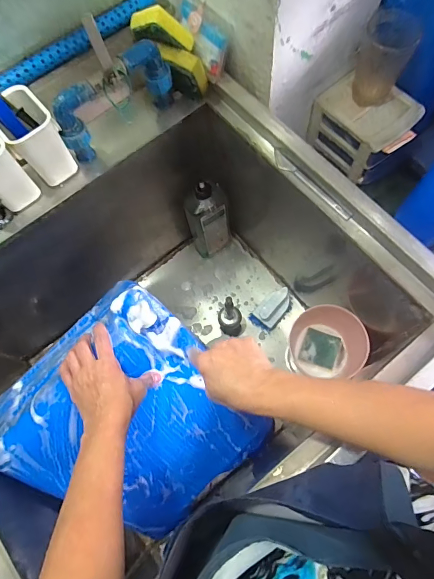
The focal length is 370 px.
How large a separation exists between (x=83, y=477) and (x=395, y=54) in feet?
2.566

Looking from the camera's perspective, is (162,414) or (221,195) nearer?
(162,414)

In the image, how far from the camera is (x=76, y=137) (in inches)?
23.00

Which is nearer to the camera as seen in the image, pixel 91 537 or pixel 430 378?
pixel 91 537

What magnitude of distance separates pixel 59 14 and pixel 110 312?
454 millimetres

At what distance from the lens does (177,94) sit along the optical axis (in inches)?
26.44

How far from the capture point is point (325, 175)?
1.871 feet

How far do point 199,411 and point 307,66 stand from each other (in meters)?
0.607

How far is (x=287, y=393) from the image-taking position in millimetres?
394

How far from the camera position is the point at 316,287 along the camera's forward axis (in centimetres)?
91.9

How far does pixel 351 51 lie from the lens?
0.694 meters

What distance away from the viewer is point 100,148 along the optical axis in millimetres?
656

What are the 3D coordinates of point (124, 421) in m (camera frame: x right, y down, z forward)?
(-0.113, 0.163, 0.453)

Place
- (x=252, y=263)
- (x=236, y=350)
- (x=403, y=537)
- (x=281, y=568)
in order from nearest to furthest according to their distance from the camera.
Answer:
(x=403, y=537), (x=281, y=568), (x=236, y=350), (x=252, y=263)

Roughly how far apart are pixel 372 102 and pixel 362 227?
323 mm

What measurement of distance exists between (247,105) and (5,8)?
14.52 inches

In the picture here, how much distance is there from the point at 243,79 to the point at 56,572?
71.6cm

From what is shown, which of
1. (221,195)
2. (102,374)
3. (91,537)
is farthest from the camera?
(221,195)

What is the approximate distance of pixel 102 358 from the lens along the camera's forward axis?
1.623 ft

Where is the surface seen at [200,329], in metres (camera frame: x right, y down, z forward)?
(-0.040, 0.106, 0.943)

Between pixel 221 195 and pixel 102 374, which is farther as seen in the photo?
pixel 221 195

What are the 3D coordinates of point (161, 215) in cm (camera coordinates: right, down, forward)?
(-14.3, -18.9, 98.8)

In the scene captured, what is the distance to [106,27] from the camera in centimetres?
62.0
